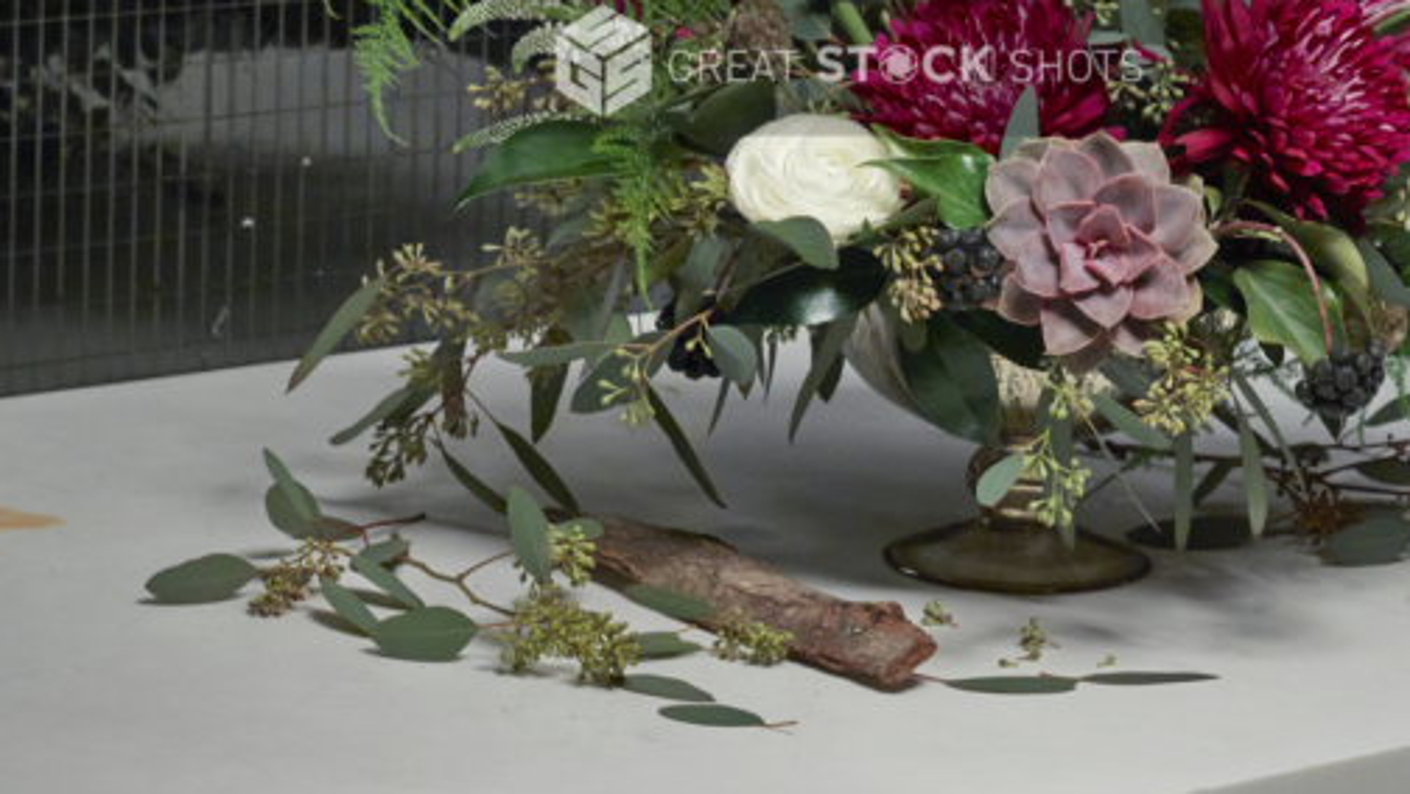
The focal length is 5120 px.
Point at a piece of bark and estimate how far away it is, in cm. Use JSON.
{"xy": [770, 599], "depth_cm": 170.1}
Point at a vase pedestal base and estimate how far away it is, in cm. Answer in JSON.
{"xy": [1016, 557], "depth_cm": 176.6}
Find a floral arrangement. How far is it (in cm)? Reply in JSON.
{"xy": [1036, 146], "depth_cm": 164.5}
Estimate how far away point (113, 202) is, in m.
2.06
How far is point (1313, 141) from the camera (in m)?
1.66
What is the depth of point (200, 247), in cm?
208.5
